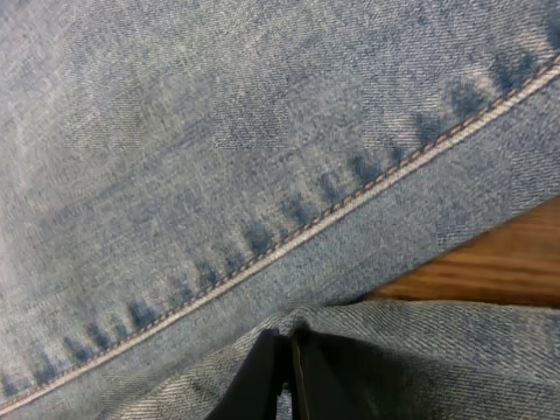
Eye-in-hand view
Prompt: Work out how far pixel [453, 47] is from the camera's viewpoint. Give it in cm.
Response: It's 8 cm away.

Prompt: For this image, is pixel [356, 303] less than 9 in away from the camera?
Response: yep

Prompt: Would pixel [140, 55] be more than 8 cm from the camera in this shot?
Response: yep

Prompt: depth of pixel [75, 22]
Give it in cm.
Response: Estimated at 13 cm.

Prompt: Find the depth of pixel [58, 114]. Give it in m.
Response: It's about 0.13 m away.

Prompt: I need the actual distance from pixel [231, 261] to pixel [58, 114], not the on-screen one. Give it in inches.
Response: Roughly 3 in.

